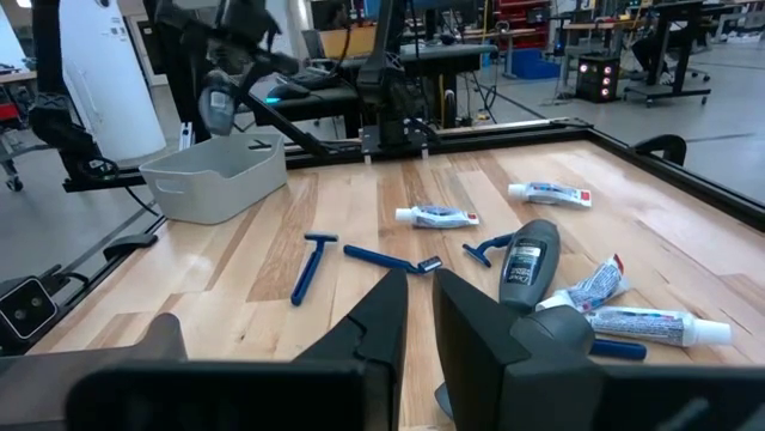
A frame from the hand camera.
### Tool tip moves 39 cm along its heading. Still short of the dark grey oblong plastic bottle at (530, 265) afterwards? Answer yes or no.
no

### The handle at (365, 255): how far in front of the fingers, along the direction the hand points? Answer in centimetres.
~29.2 cm

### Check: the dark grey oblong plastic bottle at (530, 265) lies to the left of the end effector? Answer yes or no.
no

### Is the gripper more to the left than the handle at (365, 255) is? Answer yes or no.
no

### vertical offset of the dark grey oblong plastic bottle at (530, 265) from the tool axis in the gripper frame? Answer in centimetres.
9.8 cm down

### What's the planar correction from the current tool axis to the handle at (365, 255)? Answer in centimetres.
3.1 cm left, then 13.5 cm down

